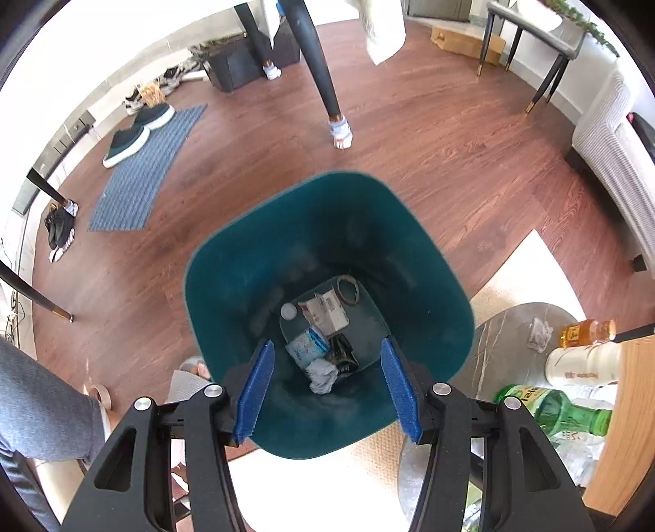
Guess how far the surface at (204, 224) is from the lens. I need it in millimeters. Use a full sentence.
The range from the camera to the surface at (204, 224) is 565 millimeters.
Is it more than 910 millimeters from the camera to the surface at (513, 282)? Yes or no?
No.
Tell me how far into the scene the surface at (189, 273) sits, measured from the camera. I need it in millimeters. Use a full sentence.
From the viewpoint of this photo, the surface at (189, 273) is 214 millimeters away.
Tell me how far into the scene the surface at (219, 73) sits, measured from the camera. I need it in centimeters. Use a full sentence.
The surface at (219, 73) has a depth from the camera of 64.6 centimeters.
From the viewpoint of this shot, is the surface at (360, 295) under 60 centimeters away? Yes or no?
Yes.
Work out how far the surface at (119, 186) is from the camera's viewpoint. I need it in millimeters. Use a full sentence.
From the lens, the surface at (119, 186) is about 656 millimeters away.
